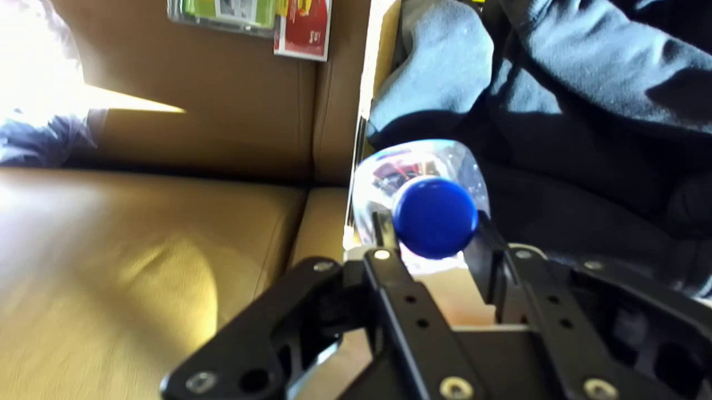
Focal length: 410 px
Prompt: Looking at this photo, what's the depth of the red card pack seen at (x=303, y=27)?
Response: 49.3 cm.

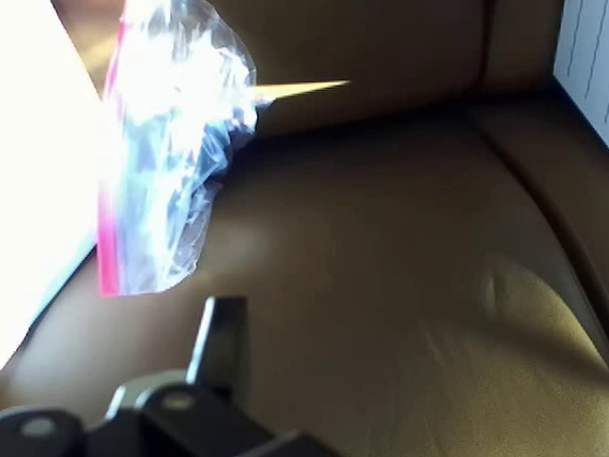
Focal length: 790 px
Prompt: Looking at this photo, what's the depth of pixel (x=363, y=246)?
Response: 71.6 cm.

